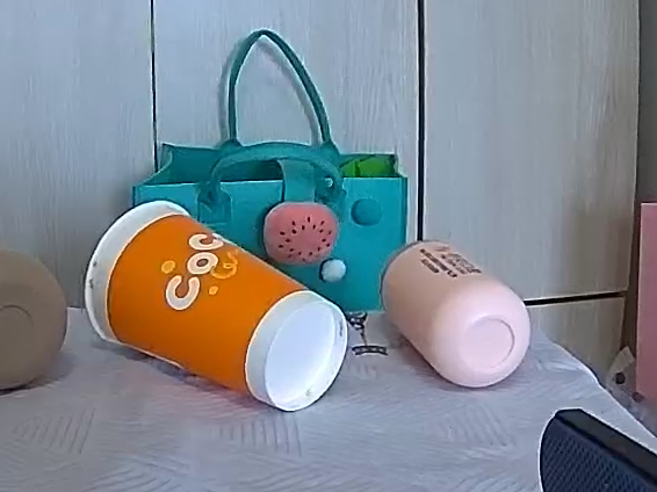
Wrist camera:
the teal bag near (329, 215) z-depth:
911 mm
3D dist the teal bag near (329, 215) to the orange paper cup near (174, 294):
481 mm
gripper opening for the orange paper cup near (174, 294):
68 mm
